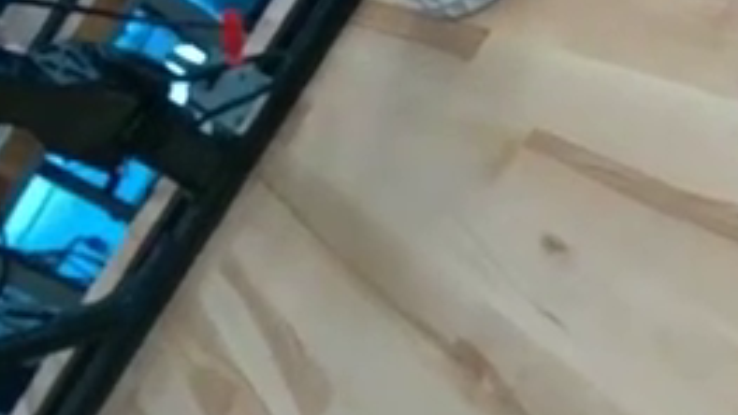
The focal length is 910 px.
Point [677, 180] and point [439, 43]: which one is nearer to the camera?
It looks like point [677, 180] is nearer.
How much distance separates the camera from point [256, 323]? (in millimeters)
Close to 616 mm.
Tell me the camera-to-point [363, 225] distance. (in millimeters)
Roughly 572 mm from the viewpoint.
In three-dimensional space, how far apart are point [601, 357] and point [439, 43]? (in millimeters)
The distance is about 299 mm.
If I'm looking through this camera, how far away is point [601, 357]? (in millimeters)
Roughly 367 mm.
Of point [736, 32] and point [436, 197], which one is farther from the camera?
Point [436, 197] is the more distant one.
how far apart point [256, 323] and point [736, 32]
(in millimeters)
approx 356 mm
